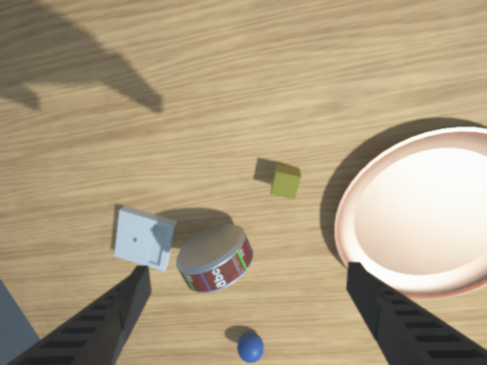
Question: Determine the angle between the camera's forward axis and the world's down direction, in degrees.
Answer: 24

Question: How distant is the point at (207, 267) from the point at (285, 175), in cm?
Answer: 12.3

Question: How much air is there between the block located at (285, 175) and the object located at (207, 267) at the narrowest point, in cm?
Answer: 5.4

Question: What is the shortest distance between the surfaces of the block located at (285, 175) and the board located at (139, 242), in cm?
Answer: 13.1

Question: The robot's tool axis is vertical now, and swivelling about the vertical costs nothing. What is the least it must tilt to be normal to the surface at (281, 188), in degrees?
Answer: 0

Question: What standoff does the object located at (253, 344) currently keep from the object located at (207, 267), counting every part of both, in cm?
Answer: 14.5

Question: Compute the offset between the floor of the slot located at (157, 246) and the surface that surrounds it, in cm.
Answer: 0.5

